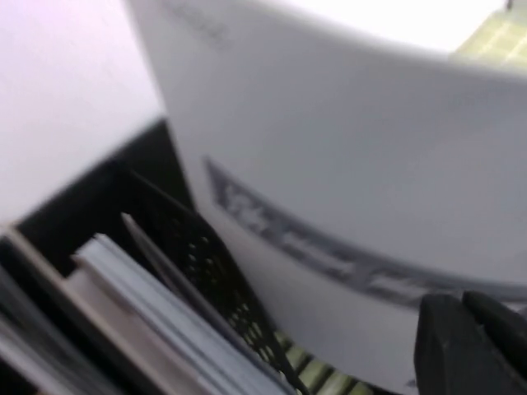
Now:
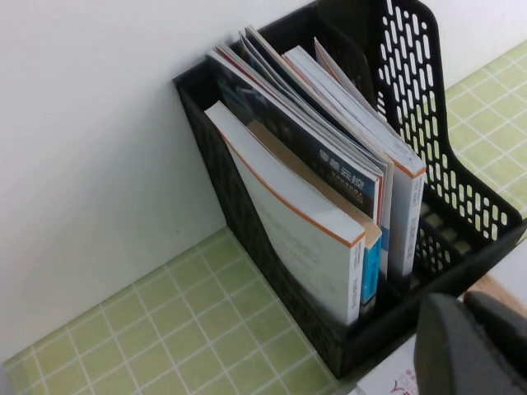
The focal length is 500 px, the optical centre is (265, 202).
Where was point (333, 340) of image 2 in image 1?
out of view
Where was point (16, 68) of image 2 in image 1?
out of view
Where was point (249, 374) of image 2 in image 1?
out of view
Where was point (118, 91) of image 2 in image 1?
out of view
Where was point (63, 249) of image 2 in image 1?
out of view
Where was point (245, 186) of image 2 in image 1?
out of view
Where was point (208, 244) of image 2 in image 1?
out of view
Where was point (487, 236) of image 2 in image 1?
out of view
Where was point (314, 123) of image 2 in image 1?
out of view
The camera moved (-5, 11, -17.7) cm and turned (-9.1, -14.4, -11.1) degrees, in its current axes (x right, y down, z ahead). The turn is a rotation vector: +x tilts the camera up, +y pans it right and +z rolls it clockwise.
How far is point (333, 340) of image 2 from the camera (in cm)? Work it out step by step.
Same point in image 1: out of view, so can't triangulate
Depth ≈ 50.6 cm
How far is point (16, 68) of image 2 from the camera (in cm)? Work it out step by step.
Same point in image 1: out of view, so can't triangulate
Depth ≈ 40.1 cm
